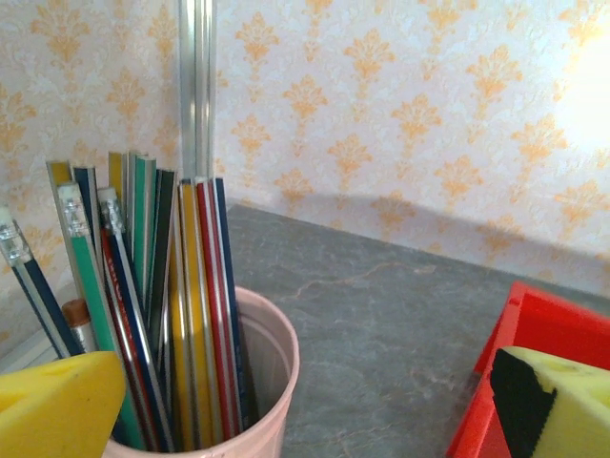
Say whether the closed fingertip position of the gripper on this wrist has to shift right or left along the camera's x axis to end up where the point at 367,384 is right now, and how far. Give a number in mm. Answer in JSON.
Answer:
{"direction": "right", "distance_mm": 52}

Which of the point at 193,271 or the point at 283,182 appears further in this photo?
the point at 283,182

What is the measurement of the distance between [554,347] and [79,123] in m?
0.444

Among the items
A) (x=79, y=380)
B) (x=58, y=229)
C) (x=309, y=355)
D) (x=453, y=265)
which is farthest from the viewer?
(x=453, y=265)

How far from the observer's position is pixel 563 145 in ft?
1.387

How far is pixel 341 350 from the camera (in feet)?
1.072

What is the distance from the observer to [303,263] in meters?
0.439

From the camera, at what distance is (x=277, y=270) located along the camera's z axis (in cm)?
42.1

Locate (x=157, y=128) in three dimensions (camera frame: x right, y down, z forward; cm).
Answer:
(-16.8, -11.9, 43.9)

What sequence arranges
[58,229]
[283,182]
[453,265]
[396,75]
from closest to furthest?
[58,229] < [396,75] < [453,265] < [283,182]

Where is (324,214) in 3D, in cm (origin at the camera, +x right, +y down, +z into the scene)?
(3.5, -2.3, 55.0)

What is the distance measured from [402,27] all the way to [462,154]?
164mm

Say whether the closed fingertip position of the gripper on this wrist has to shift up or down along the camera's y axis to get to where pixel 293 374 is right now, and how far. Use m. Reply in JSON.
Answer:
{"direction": "down", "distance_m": 0.026}

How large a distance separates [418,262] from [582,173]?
211 millimetres

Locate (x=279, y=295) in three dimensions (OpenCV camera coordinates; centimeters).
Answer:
(-2.1, 6.7, 38.4)

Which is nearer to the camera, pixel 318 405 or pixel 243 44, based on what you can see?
pixel 318 405

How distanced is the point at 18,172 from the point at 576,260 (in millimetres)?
607

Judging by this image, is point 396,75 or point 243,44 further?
point 243,44

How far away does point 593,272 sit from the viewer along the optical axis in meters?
0.473

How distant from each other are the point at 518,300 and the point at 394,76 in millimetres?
289

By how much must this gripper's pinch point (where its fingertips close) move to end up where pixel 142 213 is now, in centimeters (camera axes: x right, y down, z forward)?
(-6.6, -4.1, 5.9)

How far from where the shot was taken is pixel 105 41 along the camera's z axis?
0.340m

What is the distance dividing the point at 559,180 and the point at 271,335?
1.370ft

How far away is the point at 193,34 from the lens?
450 mm

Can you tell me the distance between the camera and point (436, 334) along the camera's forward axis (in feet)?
1.177

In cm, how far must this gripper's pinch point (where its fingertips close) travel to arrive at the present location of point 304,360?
23.2

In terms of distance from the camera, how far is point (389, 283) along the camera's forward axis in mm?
423
